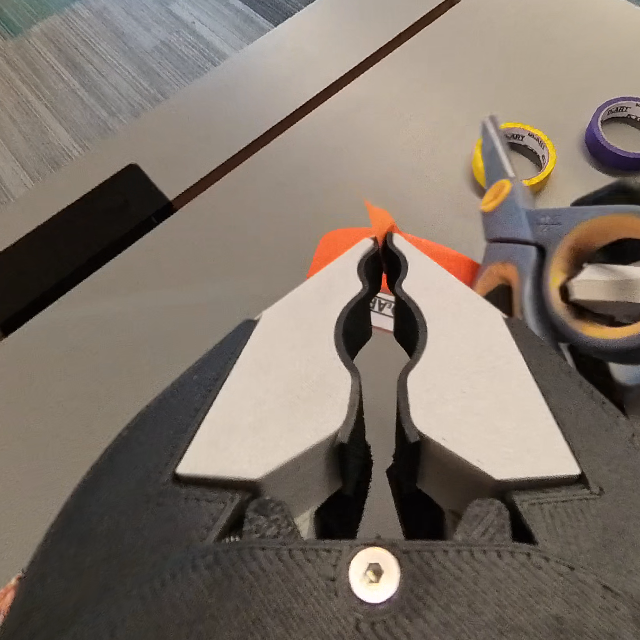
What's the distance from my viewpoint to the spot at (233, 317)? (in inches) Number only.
20.0
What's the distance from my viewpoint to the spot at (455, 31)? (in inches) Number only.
22.7
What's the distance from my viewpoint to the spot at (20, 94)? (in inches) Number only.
74.6
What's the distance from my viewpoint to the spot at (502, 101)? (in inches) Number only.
20.5
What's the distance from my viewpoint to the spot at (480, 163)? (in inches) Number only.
18.5
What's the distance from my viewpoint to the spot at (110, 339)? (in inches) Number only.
21.0
